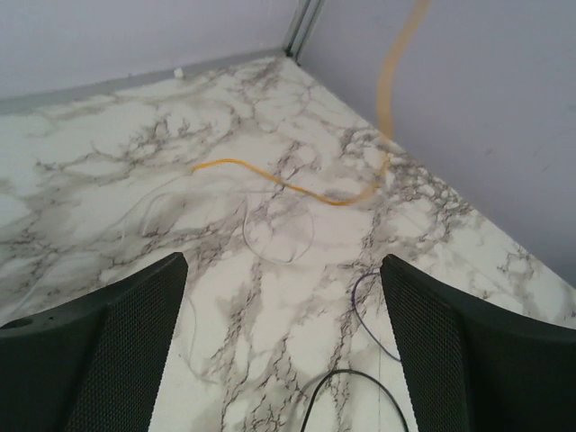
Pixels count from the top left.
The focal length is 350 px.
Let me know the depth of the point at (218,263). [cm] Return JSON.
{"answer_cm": 33.1}
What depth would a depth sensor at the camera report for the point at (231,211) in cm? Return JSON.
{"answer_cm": 37.5}
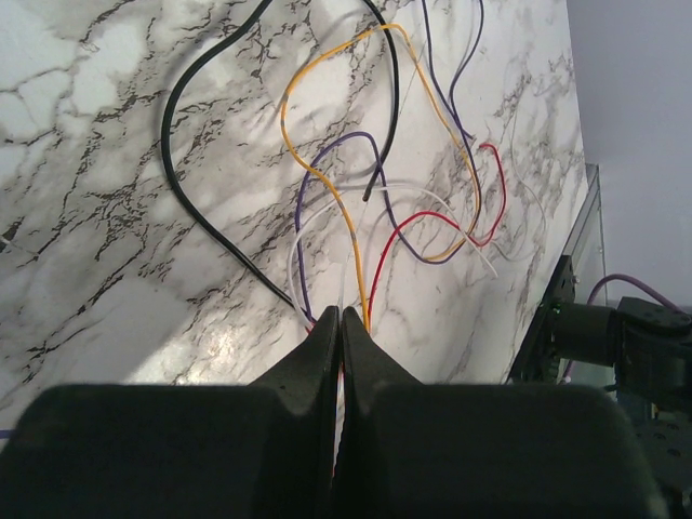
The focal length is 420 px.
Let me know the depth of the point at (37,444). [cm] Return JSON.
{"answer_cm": 3.1}
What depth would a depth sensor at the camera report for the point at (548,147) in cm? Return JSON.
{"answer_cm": 45.0}
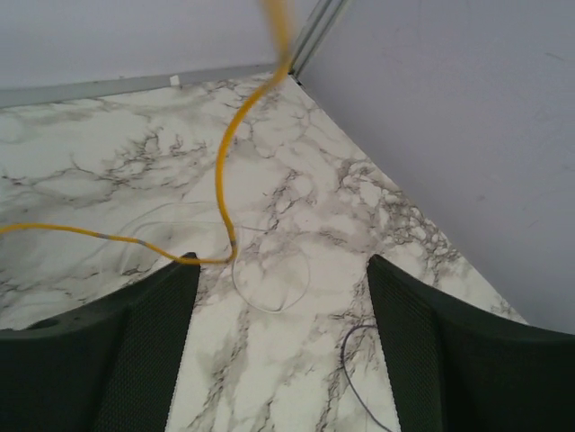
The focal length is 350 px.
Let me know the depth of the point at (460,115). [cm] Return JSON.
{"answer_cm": 56.4}
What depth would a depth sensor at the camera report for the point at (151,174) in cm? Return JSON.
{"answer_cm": 35.0}
